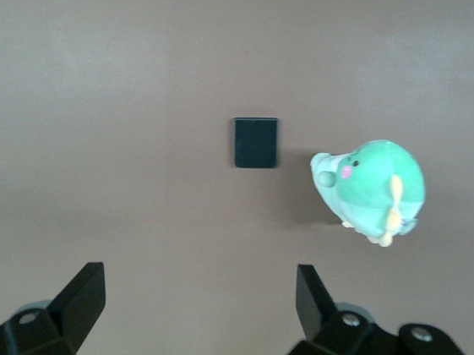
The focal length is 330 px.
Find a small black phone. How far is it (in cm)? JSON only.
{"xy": [256, 142], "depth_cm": 55.8}
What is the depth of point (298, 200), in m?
0.575
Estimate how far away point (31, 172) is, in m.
0.586
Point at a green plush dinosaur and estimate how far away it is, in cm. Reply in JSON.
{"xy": [371, 187], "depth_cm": 39.2}
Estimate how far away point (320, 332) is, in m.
0.102
